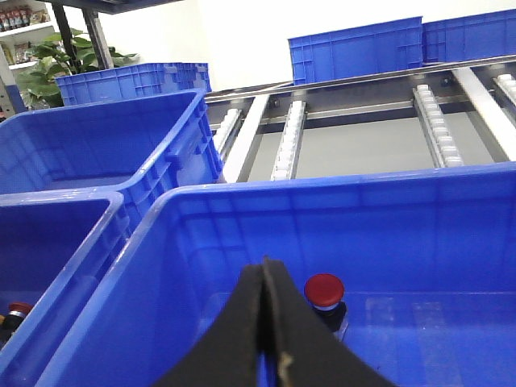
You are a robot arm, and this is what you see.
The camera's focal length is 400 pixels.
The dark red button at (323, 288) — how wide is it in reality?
1.5 inches
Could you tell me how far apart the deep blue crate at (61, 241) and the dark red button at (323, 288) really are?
13.4 inches
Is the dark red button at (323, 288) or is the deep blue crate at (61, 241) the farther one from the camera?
the deep blue crate
